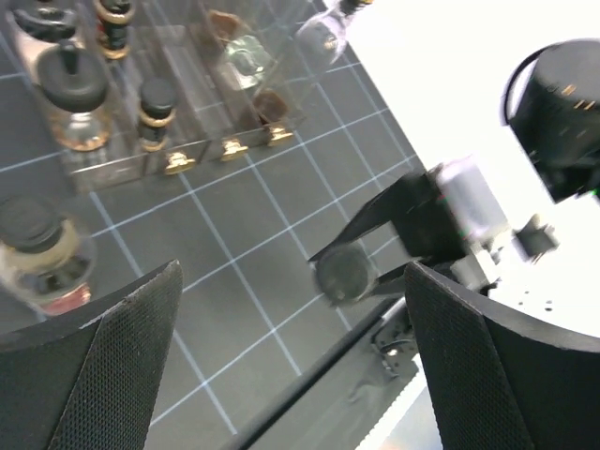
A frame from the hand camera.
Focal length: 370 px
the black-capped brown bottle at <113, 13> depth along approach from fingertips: 38.7 centimeters
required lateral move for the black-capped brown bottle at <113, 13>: Left
